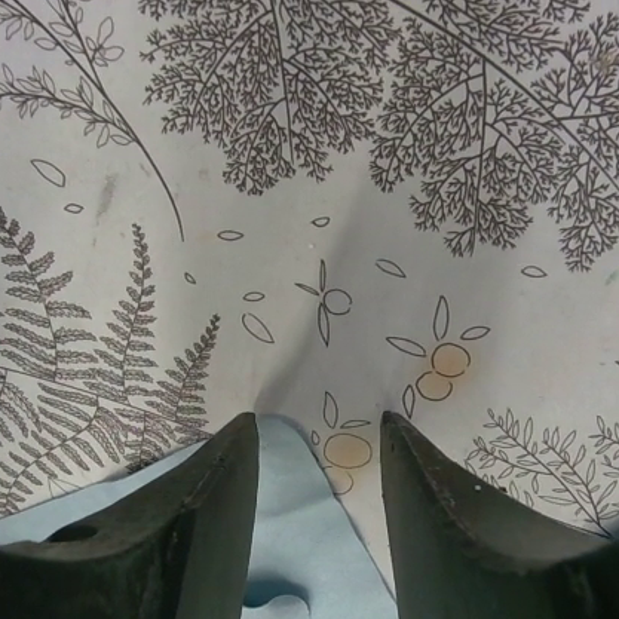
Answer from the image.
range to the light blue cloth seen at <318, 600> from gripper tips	6.2 centimeters
